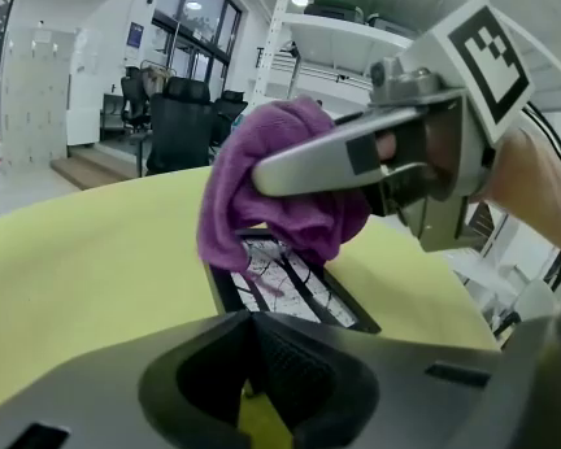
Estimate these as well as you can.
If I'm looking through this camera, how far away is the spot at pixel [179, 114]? Its depth is about 120.7 centimetres.
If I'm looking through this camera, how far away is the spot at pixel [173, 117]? Its depth is about 118.4 centimetres.
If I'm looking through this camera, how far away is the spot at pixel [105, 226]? Its depth is about 16.3 centimetres.
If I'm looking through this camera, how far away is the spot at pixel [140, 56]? Its depth is about 234.0 centimetres.
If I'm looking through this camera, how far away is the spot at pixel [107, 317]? Its depth is about 9.6 centimetres.
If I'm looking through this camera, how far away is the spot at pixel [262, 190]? Its depth is about 12.9 centimetres.
